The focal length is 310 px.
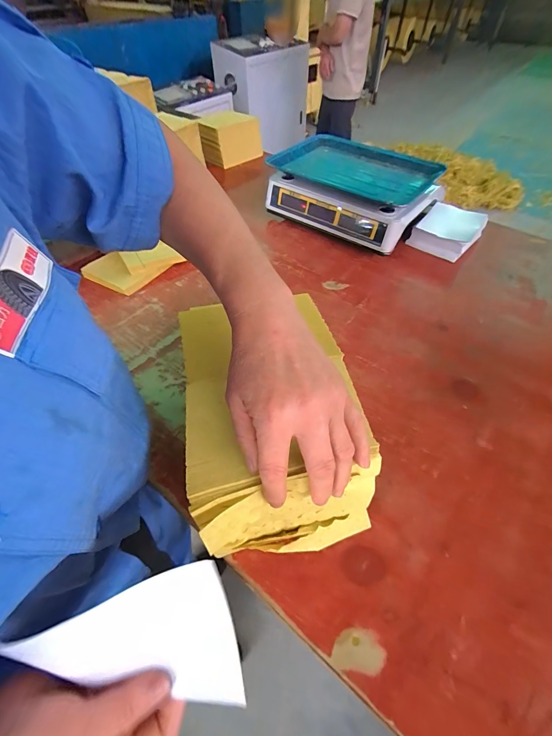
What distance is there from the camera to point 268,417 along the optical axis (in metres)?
0.215

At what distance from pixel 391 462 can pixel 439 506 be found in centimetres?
6.6

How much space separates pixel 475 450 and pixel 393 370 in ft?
0.489

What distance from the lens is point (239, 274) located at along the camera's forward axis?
25.6 cm

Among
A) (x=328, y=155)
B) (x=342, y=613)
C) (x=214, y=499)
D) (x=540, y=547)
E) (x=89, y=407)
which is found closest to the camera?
(x=89, y=407)

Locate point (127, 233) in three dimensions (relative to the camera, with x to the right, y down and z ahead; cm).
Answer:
(-13.4, -12.2, 29.2)

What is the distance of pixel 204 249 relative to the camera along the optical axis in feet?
0.886

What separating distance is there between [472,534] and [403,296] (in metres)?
0.402

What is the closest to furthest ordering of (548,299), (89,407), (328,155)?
1. (89,407)
2. (548,299)
3. (328,155)

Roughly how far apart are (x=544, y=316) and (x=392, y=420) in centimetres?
39.7

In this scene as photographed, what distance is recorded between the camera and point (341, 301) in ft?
1.862

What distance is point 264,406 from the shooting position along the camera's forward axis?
0.219 meters

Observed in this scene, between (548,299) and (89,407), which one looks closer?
(89,407)

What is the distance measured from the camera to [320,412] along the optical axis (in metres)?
0.222

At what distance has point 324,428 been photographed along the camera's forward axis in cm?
22.2

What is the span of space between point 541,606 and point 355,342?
14.29 inches

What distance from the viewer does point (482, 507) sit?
333 millimetres

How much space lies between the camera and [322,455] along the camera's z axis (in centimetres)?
22.1

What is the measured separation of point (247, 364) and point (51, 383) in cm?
11.9

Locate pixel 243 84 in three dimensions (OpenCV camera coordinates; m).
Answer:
(-0.186, -1.675, 1.894)

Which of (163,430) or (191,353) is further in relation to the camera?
(163,430)

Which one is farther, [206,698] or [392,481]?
[392,481]

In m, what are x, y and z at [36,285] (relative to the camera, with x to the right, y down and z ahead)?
(-0.139, -0.047, 0.187)
